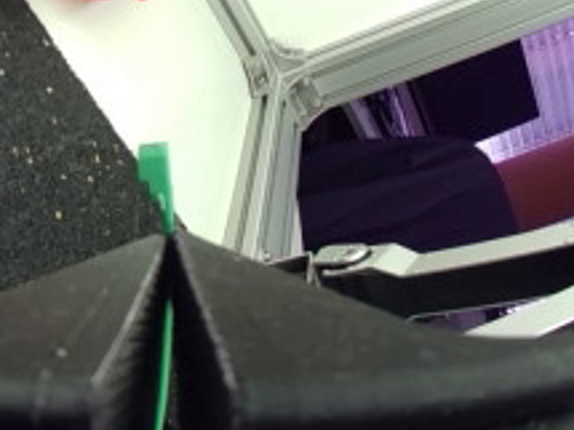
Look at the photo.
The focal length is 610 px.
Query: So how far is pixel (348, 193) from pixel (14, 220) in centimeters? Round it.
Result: 86
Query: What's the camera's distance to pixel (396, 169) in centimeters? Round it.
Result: 113
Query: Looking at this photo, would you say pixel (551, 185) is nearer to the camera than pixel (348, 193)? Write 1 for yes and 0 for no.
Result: 0
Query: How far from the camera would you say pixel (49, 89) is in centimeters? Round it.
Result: 39
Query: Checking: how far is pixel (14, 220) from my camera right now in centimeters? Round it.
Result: 34
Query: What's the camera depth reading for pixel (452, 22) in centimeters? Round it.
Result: 77
